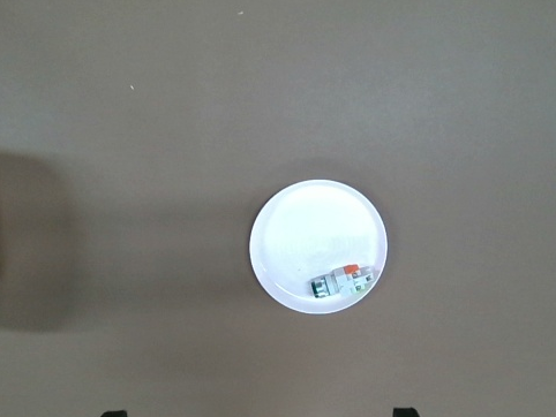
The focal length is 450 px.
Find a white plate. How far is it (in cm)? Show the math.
Location: (317, 227)
Edges: (249, 247), (387, 247)
Size in the image = 387 - 249 = 138 px
Actual size ≈ 18.6 cm
Depth = focal length · actual size / size in the image = 450 · 18.6 / 138 = 60.7 cm
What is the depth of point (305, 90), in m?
0.573
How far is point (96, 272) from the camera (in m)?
0.632
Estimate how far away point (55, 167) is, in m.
0.600
